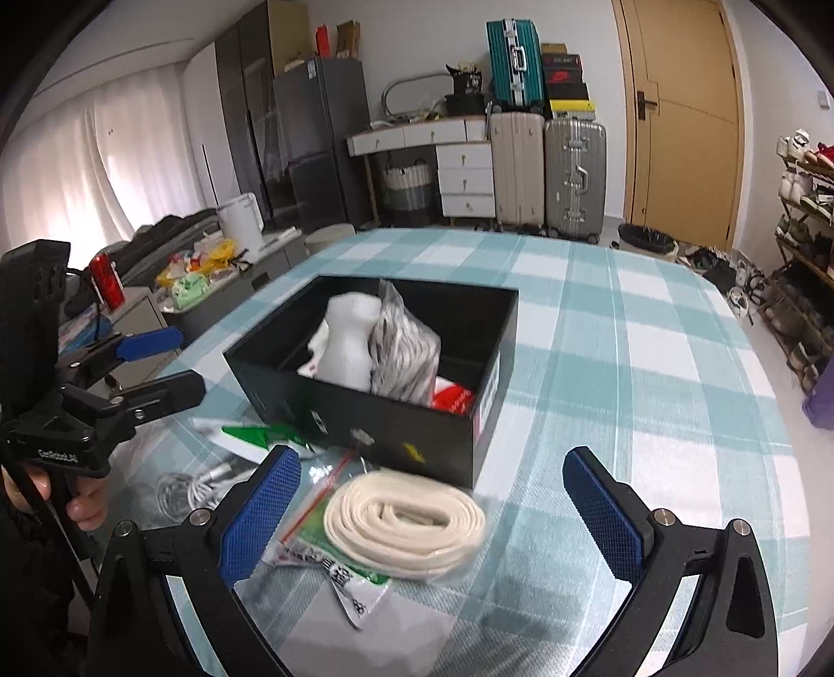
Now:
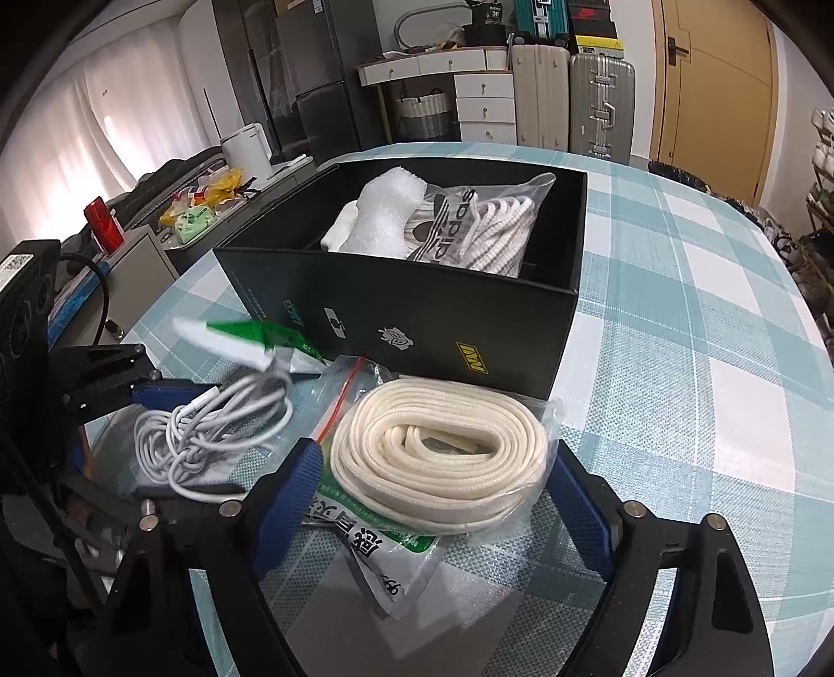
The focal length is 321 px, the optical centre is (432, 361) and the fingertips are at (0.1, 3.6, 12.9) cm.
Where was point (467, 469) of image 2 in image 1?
[427, 535]
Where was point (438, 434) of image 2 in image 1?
[405, 511]
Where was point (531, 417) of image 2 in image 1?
[471, 501]
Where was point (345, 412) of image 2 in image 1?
[336, 489]
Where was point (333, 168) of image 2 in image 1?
[312, 283]
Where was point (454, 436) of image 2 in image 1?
[417, 513]
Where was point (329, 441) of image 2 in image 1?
[317, 507]
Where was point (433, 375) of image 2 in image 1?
[395, 466]
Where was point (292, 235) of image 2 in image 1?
[284, 339]
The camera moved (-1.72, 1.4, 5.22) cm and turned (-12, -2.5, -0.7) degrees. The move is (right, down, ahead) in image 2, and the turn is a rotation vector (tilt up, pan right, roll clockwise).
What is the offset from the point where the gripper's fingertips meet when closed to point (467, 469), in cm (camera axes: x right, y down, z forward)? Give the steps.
In image 1: (427, 535)
Lens distortion: too large to triangulate
Estimated depth ≈ 9.9 cm
Right of the camera ≈ 1.1 cm
Down from the camera ≈ 3.5 cm
Offset = (right, down, depth) − fingertips = (1.1, 3.5, 9.9) − (0.1, 3.6, 12.9) = (1.0, -0.1, -3.0) cm
Between the fingers? maybe
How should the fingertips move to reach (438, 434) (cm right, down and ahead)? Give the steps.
In image 1: (405, 511)
Lens distortion: too large to triangulate
Estimated depth ≈ 11.5 cm
Right of the camera = (x − centre x) × depth ÷ focal length = (438 − 432) × 11.5 ÷ 321 = 0.2 cm
Down from the camera = (y − centre y) × depth ÷ focal length = (434 − 361) × 11.5 ÷ 321 = 2.6 cm
Offset = (right, down, depth) − fingertips = (0.2, 2.6, 11.5) − (0.1, 3.6, 12.9) = (0.1, -1.0, -1.4) cm
Between the fingers? maybe
